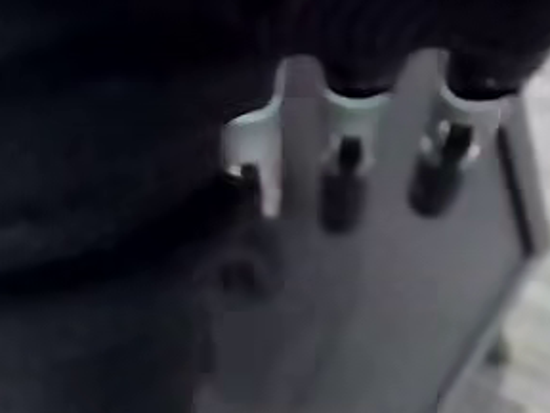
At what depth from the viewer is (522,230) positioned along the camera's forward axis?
0.369m

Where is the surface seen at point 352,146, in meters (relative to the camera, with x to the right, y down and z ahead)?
(0.020, -0.015, 0.153)

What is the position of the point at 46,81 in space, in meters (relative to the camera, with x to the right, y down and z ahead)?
(-0.019, -0.010, 0.050)

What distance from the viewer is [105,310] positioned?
2.41 inches

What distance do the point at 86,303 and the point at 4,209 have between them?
0.012 metres

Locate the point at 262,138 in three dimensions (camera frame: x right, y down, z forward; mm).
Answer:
(-3, -17, 152)

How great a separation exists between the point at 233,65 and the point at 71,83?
0.016 m

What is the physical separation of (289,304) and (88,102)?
18.7 centimetres

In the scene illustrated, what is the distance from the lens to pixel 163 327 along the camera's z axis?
0.218 ft

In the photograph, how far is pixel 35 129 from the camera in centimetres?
5.2

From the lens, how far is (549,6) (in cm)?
8.3

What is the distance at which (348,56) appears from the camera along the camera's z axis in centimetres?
10.0

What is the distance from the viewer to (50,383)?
0.063m

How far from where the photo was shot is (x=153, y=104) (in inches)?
2.20

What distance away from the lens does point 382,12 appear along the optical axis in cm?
8.6

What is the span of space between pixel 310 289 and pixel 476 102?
0.417ft
